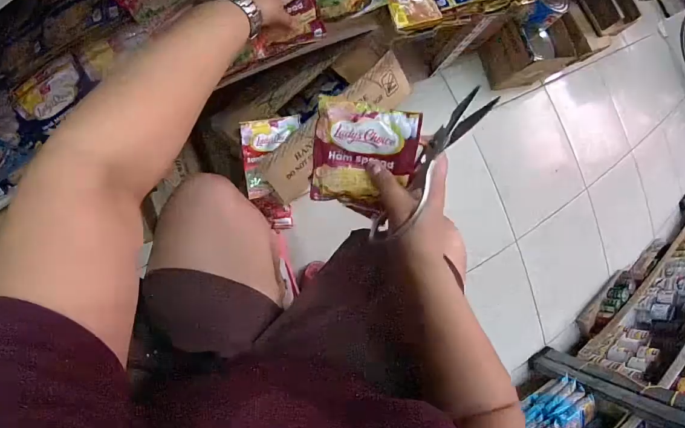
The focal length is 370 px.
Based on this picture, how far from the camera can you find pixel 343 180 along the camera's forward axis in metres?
0.388

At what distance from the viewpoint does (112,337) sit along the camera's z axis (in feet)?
0.593

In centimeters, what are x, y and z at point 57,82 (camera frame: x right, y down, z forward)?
(-34.2, -16.1, 33.2)

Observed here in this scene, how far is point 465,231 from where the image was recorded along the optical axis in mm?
1068

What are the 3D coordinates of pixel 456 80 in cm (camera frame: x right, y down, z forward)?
(36.1, -39.7, 104.5)

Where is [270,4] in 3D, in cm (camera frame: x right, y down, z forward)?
(-6.8, -21.8, 33.6)

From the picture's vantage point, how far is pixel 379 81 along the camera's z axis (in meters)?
0.594

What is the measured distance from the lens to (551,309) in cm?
105.4

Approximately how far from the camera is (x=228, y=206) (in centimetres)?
48.1

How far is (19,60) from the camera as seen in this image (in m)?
0.292

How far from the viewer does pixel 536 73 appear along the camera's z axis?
105.4cm

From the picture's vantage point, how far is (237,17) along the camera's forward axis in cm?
28.1
